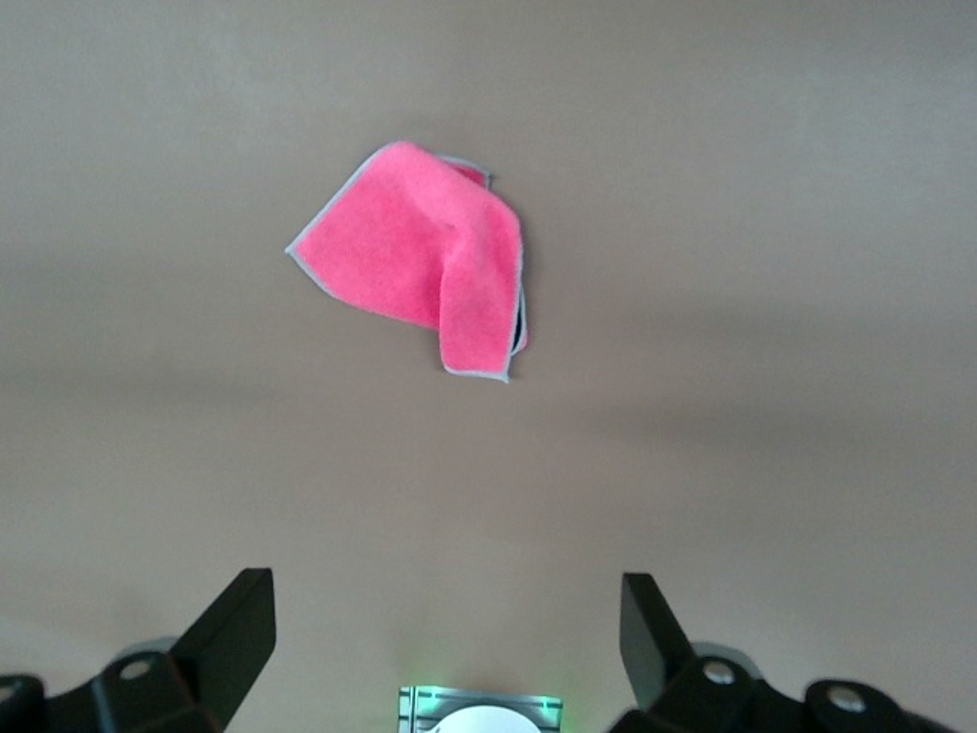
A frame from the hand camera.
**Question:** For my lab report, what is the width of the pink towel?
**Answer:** ~19.3 cm.

